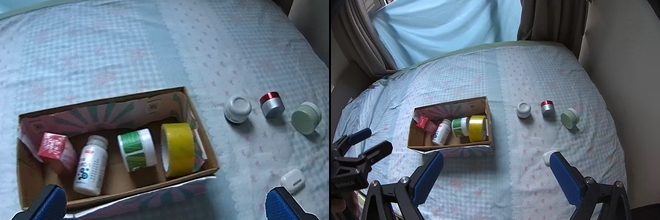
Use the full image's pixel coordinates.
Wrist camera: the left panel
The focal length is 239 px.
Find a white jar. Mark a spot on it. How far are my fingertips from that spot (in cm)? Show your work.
Where the fingertips would meet: at (166, 182), depth ≈ 13.1 cm
White jar: at (237, 109), depth ≈ 48.7 cm
Ahead = object depth - fingertip depth = 48.7 - 13.1 = 35.6 cm
Right of the fingertips ≈ 14.8 cm
Down from the fingertips ≈ -5.6 cm
Straight-line distance = sqrt(ahead^2 + right^2 + down^2) = sqrt(35.6^2 + 14.8^2 + (-5.6)^2) = 39.0 cm
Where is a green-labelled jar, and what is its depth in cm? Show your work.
Pixel: (137, 149)
Edge pixels: (132, 131), (142, 168)
Size in the image = sqrt((142 - 132)^2 + (168 - 131)^2) = 38 px
True size ≈ 6.6 cm
Distance = focal length * true size / size in the image = 239 * 6.6 / 38 = 41.5 cm
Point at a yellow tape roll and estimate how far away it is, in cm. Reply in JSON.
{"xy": [177, 149], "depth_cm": 37.9}
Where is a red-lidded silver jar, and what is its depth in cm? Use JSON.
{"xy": [272, 104], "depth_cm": 50.4}
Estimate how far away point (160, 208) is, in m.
0.41
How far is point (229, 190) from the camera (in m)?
0.44
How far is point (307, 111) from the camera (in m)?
0.48
